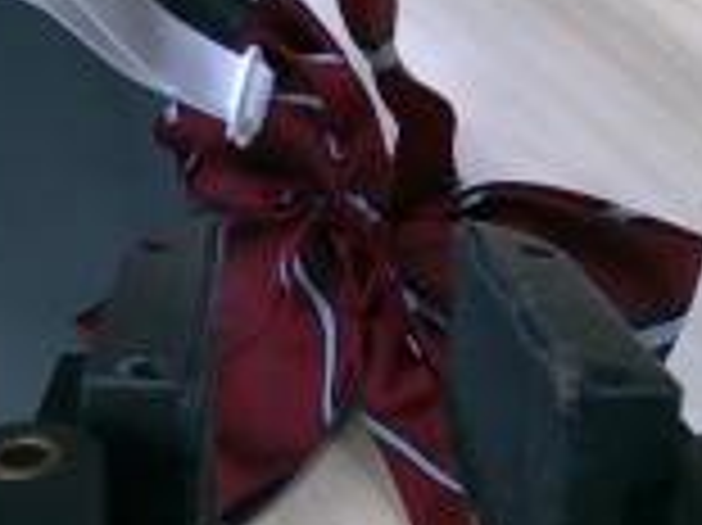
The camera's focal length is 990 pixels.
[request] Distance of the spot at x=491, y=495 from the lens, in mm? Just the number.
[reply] 90
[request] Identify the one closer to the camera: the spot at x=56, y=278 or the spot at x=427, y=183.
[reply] spot at x=427, y=183
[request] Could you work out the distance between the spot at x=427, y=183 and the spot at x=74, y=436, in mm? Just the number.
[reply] 131
